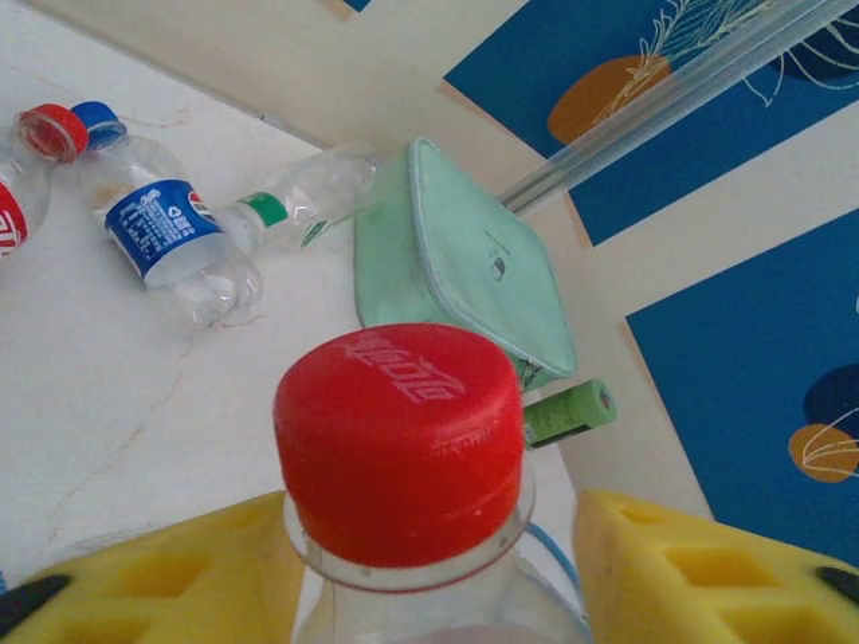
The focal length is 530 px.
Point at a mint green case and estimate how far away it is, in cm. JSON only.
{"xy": [446, 255], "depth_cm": 47.8}
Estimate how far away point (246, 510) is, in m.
0.08
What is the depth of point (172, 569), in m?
0.07
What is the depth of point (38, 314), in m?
0.28
